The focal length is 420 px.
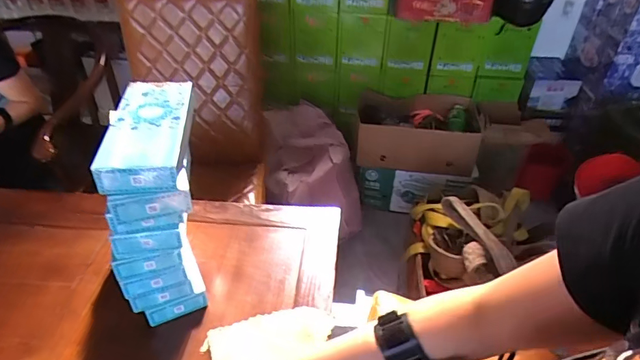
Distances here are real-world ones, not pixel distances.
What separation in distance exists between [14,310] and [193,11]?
0.944m

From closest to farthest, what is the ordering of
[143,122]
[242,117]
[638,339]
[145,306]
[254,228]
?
[638,339]
[143,122]
[145,306]
[254,228]
[242,117]

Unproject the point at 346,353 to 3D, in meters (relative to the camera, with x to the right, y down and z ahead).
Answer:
(0.024, 0.161, 0.389)

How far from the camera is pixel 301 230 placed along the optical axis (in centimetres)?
86.2

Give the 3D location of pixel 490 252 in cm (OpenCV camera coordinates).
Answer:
(51.1, 21.8, 125.8)

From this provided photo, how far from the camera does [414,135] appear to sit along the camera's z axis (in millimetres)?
1688

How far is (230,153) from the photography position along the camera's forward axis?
1499 mm

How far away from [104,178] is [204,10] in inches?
37.55

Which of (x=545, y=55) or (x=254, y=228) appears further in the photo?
(x=545, y=55)

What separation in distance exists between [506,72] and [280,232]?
1358 mm

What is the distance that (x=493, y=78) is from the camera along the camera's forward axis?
1774 mm

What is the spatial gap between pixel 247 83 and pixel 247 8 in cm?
23.0

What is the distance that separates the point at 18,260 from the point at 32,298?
0.106m

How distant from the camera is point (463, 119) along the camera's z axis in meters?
1.811

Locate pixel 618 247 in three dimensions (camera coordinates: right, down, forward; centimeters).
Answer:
(16.9, 3.8, 23.8)

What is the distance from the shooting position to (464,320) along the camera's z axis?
0.364 m

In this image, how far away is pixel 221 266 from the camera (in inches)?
31.38

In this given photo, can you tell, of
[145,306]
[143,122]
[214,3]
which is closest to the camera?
[143,122]

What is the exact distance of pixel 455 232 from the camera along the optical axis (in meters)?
1.414

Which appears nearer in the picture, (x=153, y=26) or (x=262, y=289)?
(x=262, y=289)

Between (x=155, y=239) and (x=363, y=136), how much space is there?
1231mm

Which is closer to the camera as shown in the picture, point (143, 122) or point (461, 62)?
point (143, 122)

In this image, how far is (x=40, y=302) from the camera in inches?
28.52
